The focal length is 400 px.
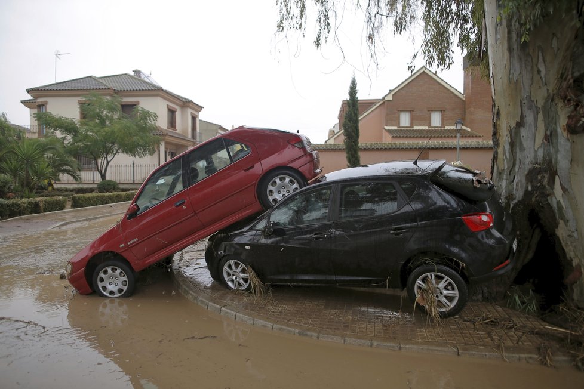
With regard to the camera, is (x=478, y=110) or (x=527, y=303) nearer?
(x=527, y=303)

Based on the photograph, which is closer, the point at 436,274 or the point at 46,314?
the point at 436,274

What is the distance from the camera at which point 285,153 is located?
5.73 m

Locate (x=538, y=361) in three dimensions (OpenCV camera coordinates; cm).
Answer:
(227, 154, 368)

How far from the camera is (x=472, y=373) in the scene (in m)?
3.58

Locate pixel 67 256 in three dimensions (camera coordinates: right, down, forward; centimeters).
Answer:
(-498, 138, 884)

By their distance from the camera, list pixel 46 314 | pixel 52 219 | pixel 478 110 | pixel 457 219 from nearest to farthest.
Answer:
pixel 457 219 → pixel 46 314 → pixel 52 219 → pixel 478 110

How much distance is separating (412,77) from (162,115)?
875 inches

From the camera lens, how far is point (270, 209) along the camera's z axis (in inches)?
208

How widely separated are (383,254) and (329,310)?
1041mm

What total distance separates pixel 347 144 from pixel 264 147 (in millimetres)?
18568

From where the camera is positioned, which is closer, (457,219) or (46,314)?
(457,219)

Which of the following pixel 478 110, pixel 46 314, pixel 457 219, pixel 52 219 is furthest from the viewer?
pixel 478 110

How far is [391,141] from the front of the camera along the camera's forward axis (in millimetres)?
32219

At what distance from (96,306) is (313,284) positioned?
312 cm

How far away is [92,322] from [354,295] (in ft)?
11.3

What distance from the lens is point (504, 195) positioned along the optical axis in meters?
5.09

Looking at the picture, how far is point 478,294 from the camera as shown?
5.02 meters

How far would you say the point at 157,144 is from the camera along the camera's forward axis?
2647 centimetres

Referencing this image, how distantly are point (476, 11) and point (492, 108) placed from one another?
2.15 metres

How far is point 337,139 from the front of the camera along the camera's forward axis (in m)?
38.0

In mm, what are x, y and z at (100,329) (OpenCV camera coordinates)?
(-2316, 1630, 4836)

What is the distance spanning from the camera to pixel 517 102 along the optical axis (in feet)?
15.9
